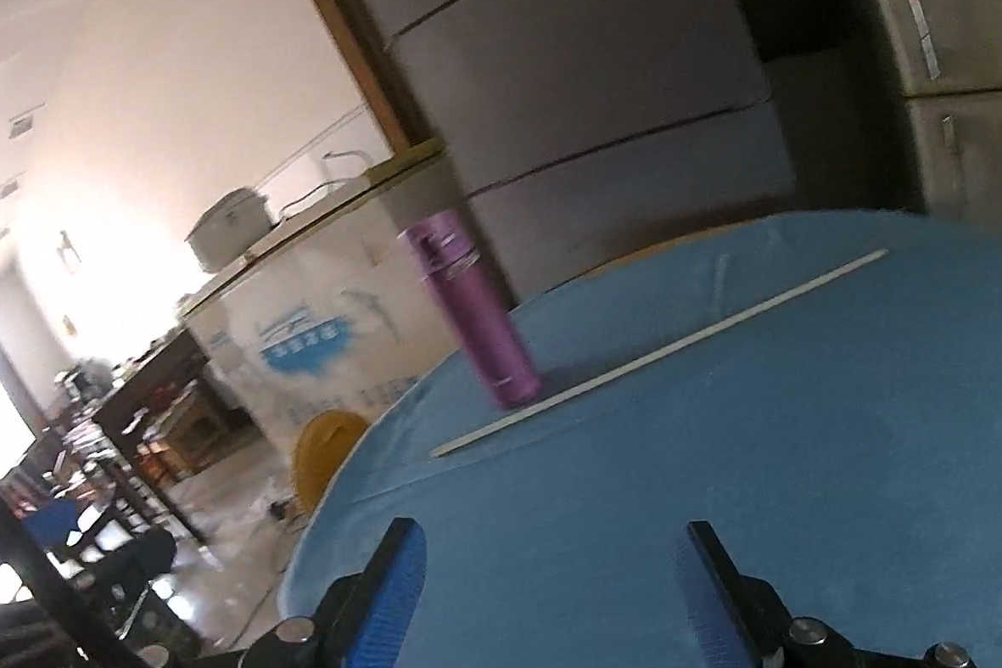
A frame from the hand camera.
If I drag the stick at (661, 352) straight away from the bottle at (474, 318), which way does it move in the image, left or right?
Right
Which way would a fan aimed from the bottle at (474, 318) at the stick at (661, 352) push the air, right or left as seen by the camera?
Right
